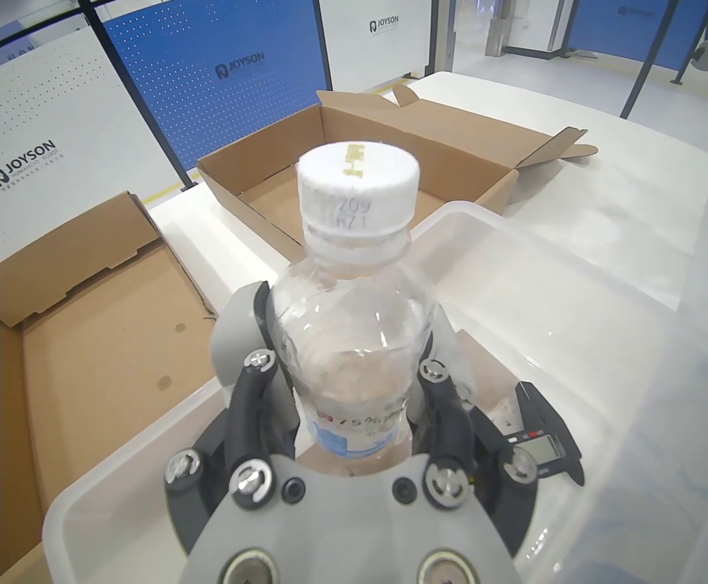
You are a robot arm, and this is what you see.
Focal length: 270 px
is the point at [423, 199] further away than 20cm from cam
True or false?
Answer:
True.
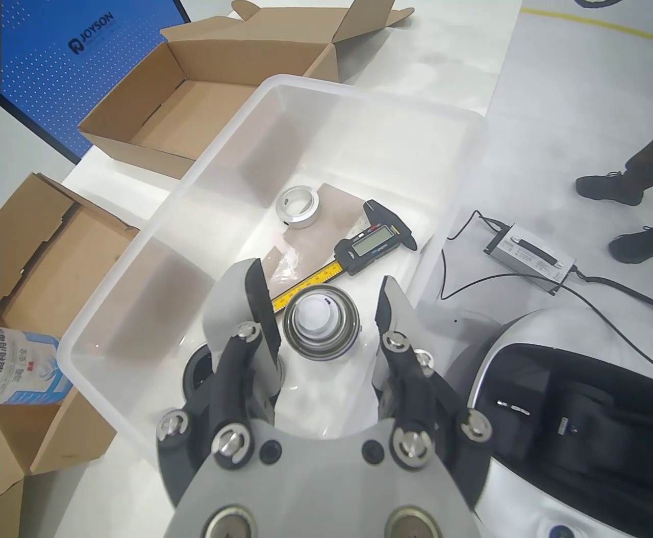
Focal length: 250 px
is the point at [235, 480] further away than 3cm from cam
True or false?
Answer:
True.
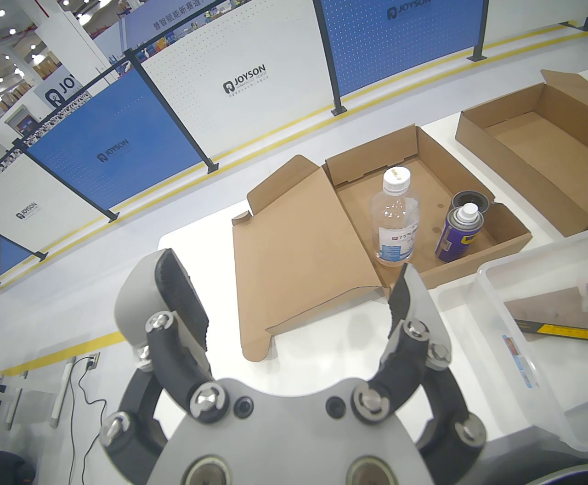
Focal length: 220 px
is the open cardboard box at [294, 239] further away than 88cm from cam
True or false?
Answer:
False.
